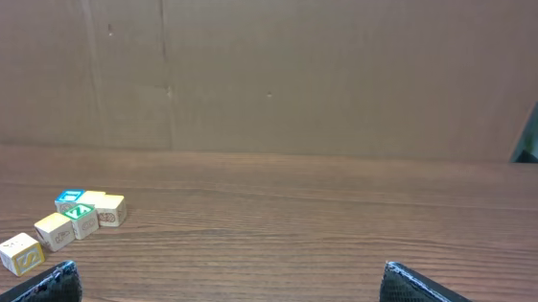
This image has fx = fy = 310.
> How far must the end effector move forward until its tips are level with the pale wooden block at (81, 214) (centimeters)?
approx. 25.6 cm
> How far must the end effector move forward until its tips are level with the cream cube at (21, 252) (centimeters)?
approx. 18.7 cm
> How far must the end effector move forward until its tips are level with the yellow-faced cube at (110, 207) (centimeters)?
approx. 27.1 cm
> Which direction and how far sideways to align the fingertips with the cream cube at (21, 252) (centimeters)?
left by 22.2 cm
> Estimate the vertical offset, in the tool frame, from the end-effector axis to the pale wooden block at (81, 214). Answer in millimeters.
down by 148 mm
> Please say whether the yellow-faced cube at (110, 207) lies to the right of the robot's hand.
no
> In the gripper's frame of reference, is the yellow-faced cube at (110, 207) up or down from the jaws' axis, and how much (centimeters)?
down by 14.7 cm
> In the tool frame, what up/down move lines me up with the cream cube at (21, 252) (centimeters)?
down by 15.1 cm
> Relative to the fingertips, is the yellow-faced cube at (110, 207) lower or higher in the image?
higher
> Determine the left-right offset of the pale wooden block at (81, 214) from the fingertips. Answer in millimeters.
left by 187 mm
